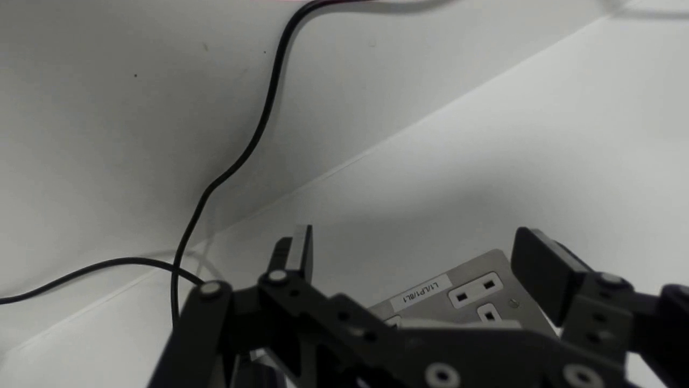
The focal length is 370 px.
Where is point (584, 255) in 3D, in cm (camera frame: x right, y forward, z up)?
(17.3, 26.0, -4.3)

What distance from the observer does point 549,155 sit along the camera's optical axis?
0.312 metres

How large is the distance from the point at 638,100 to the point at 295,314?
0.347 meters

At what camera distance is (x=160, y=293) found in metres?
0.439

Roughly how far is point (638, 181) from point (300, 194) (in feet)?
0.995

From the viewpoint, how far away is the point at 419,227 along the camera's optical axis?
1.087 ft

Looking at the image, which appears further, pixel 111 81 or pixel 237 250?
pixel 237 250

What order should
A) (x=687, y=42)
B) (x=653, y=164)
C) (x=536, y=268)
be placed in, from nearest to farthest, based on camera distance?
(x=536, y=268) → (x=653, y=164) → (x=687, y=42)

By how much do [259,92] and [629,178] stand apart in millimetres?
301

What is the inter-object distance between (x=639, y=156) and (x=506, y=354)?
0.934 ft

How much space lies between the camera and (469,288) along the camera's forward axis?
0.284 meters

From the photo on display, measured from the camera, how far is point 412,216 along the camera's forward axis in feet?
1.114

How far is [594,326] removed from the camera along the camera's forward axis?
8.6 cm

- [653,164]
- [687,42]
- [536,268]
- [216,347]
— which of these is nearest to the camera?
[216,347]

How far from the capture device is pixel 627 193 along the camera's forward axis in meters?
0.269

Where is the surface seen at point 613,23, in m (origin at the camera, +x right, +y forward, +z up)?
(0.263, 0.353, 0.163)

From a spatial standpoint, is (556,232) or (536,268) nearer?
(536,268)

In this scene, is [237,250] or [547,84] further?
[237,250]

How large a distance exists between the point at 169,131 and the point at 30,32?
0.112 meters

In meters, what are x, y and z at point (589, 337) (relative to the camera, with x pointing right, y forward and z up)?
(0.057, 0.084, -0.033)

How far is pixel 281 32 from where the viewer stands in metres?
0.294

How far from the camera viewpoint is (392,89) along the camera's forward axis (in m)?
0.360

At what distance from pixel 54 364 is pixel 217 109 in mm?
396
